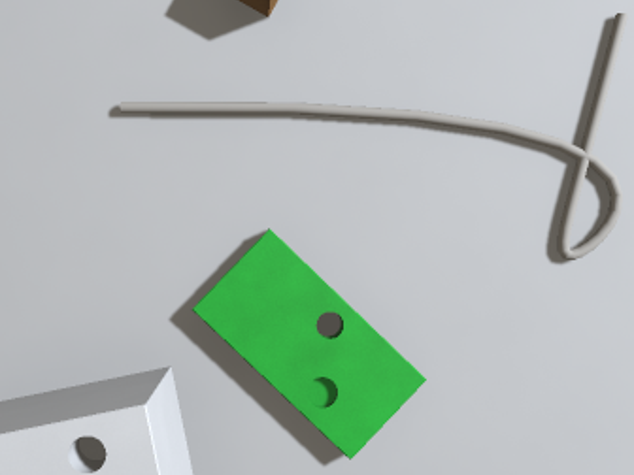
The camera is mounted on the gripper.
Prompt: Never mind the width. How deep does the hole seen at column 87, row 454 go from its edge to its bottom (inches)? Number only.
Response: 0.5

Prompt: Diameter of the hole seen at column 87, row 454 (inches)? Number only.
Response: 0.5

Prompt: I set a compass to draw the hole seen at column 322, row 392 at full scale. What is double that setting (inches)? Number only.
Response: 0.5

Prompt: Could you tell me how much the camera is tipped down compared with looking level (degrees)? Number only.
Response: 84

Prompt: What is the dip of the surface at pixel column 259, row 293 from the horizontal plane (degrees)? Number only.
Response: 0

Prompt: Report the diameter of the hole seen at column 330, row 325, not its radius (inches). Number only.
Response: 0.5

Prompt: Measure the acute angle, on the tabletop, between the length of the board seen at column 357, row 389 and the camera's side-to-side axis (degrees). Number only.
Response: 44

